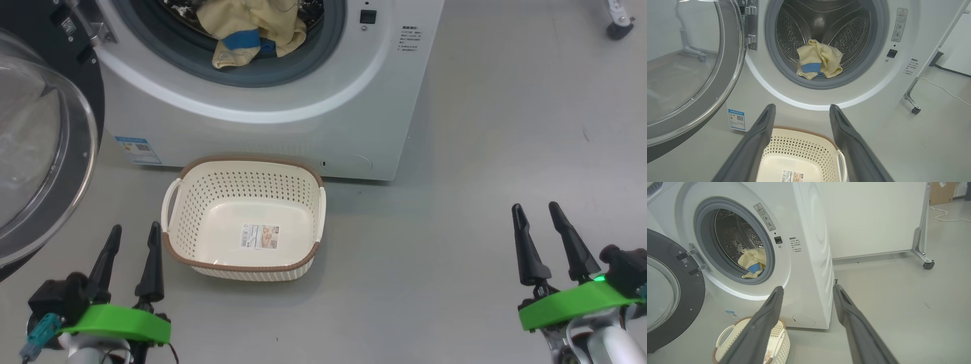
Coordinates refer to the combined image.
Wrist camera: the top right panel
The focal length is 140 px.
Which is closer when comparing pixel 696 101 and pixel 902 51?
pixel 696 101

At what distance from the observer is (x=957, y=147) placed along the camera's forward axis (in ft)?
2.98

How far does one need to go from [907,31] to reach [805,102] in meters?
0.36

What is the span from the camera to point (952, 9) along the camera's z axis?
33.6 centimetres

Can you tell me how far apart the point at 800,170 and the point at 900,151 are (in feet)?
1.88

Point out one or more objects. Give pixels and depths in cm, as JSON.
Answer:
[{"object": "steel drum", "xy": [819, 18], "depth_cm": 71.5}, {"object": "metal hinge", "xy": [751, 22], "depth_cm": 38.6}]

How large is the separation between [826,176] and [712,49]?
52.6 centimetres

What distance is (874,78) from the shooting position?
454mm

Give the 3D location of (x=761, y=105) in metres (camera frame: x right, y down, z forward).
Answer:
(-0.178, 0.054, 0.512)

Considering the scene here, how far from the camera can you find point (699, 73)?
0.27 meters

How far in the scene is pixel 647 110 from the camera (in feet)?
0.65

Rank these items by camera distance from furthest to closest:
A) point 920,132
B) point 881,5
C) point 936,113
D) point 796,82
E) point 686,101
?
point 936,113
point 920,132
point 796,82
point 881,5
point 686,101

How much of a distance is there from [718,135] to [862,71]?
62.8 cm

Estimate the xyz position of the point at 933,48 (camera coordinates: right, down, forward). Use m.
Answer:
(0.330, -0.113, 0.384)

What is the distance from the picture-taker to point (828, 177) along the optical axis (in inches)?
19.14

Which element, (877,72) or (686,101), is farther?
(877,72)

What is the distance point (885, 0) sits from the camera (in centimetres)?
35.2

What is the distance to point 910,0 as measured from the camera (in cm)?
34.4
